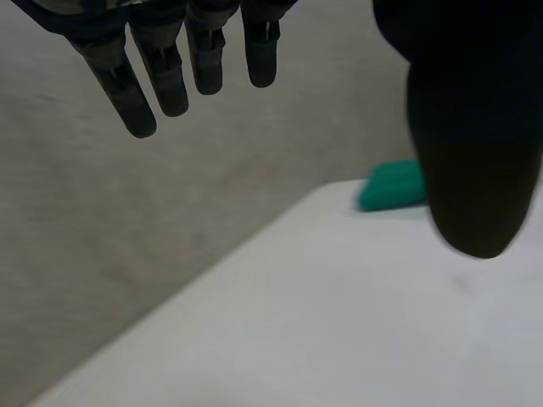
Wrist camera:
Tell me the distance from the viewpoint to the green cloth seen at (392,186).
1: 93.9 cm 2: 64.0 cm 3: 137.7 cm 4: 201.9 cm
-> 2
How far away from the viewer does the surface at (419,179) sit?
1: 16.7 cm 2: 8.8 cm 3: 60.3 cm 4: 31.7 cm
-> 3
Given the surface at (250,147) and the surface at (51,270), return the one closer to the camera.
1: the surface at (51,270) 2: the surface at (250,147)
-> 1
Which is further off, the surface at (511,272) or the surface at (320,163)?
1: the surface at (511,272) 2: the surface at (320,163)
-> 2
